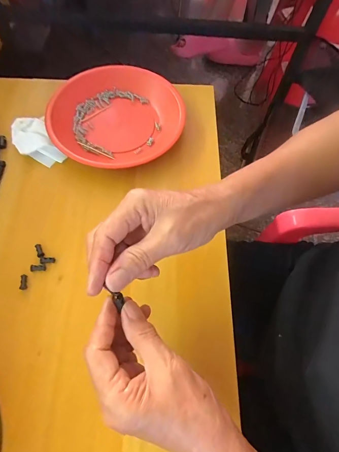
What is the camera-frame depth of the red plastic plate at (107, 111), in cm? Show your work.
Edge pixels: (44, 117), (185, 117)
Actual span across the line of sight ≈ 20.8 cm
Span in the image = 185 − 44 = 141 px
Focal length ≈ 290 px
Depth = focal length × actual span / span in the image = 290 × 20.8 / 141 = 42.8 cm
